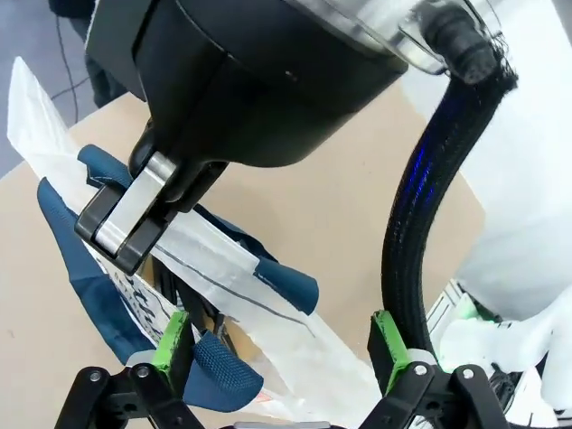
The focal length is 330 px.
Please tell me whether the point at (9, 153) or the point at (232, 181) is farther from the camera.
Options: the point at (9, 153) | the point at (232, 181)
the point at (9, 153)
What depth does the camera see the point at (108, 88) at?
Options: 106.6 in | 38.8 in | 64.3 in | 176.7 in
38.8 in
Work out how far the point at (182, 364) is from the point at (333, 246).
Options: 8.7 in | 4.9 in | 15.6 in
15.6 in
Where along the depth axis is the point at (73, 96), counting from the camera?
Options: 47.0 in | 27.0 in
47.0 in
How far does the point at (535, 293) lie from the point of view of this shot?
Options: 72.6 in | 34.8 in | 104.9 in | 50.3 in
50.3 in
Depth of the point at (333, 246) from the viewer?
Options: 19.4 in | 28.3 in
19.4 in
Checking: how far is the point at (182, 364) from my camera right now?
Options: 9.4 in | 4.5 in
4.5 in
